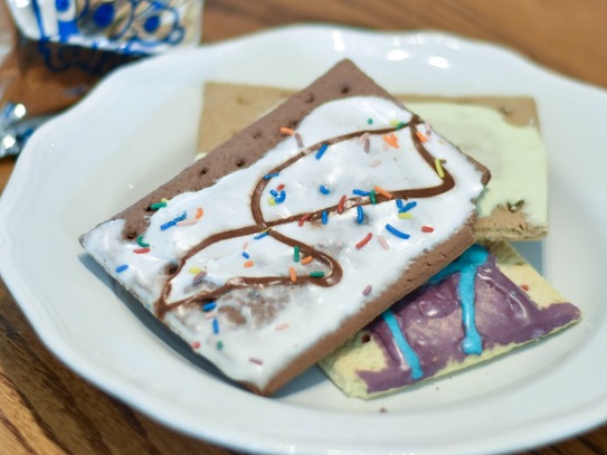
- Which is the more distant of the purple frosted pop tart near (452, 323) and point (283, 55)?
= point (283, 55)
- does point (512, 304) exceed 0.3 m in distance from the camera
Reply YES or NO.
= YES.
